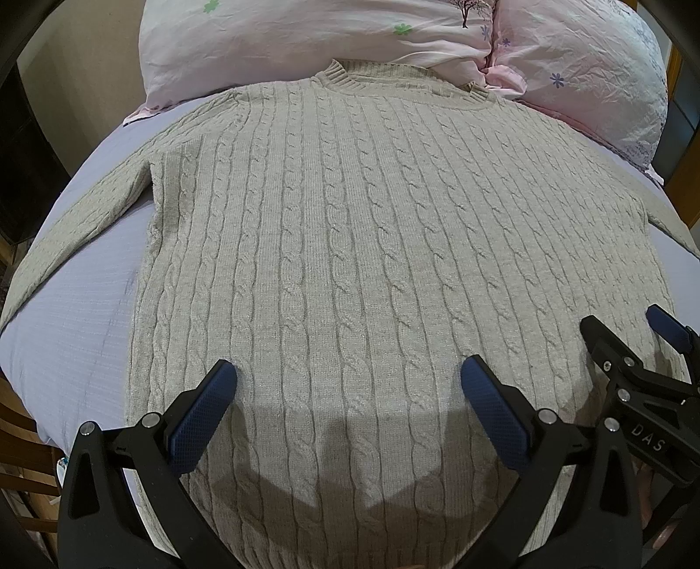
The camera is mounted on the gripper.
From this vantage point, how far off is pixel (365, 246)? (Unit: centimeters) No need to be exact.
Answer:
The depth is 15 centimeters.
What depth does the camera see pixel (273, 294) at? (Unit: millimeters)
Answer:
About 138 millimeters from the camera.
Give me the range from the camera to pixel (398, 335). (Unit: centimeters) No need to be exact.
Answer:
I'd estimate 13 centimeters.
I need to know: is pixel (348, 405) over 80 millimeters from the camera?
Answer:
yep
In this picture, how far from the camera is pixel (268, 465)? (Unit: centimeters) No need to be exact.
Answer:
Approximately 10 centimeters.
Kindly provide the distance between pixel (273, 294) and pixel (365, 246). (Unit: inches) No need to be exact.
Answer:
About 2 inches, straight-line.
